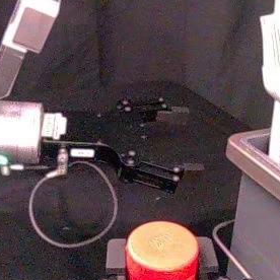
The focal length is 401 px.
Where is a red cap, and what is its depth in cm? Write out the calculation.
Pixel: (162, 269)
Edges: (126, 267), (199, 267)
Size in the image = 199 - 126 = 73 px
True size ~ 2.5 cm
Distance = focal length * true size / size in the image = 401 * 2.5 / 73 = 13.7 cm
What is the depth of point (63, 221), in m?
0.429
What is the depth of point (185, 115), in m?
0.424
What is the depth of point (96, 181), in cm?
49.6
